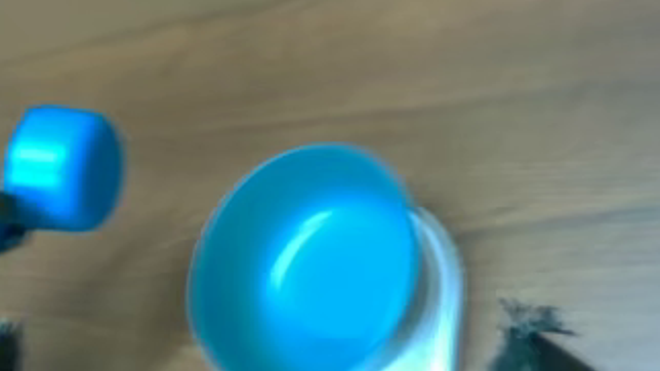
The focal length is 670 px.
In terms of depth, which comes first from the camera: the spot at pixel (451,5) or the spot at pixel (419,331)? the spot at pixel (419,331)
Would you say the spot at pixel (548,218) is behind the spot at pixel (85,35), depth-wise, from the camera's view? True or false? false
Work out how far the spot at pixel (349,140) is from the spot at pixel (548,218). [centimeters] 18.6 cm
